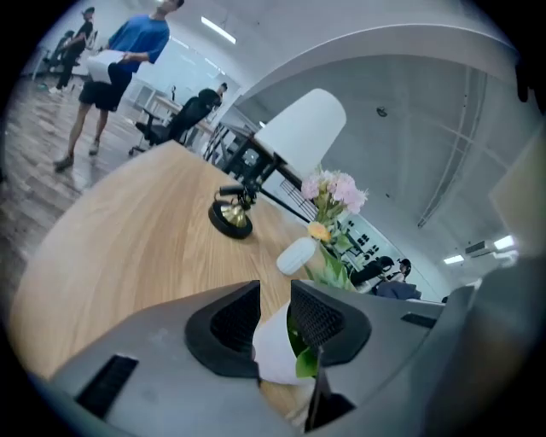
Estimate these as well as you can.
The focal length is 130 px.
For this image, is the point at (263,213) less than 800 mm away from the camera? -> Yes
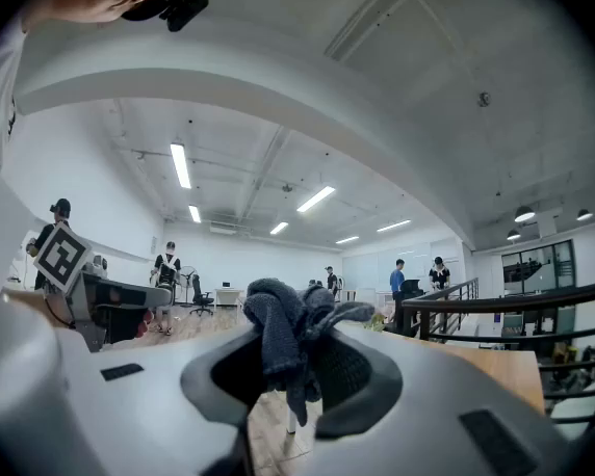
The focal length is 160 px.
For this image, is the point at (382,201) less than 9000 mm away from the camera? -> Yes
